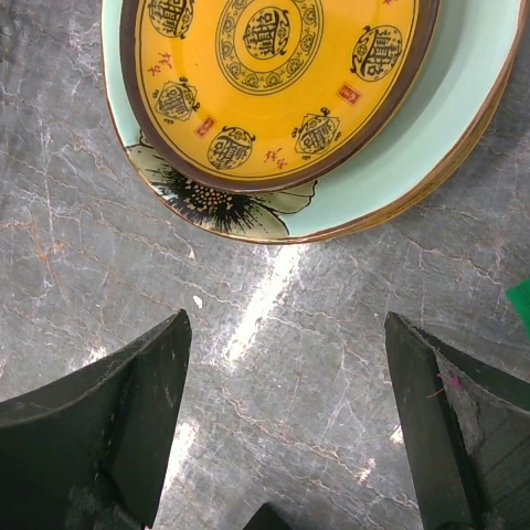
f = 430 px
Lateral alignment with the yellow-gold patterned plate located at <254, 94>: which direction should the gripper move?
left
If the goal is alignment with the pale green plate located at <477, 32>, is the correct sideways move for the gripper right or left?
right
